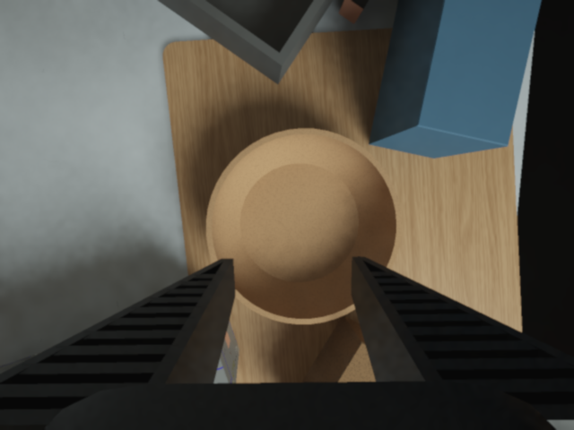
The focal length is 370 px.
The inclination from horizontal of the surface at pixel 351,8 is 90 degrees.
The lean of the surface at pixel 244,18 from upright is 90 degrees.
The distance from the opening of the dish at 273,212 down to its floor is 0.04 metres.
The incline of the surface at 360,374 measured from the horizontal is 0 degrees.
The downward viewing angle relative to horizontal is 84 degrees.
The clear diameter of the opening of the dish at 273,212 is 0.14 metres.
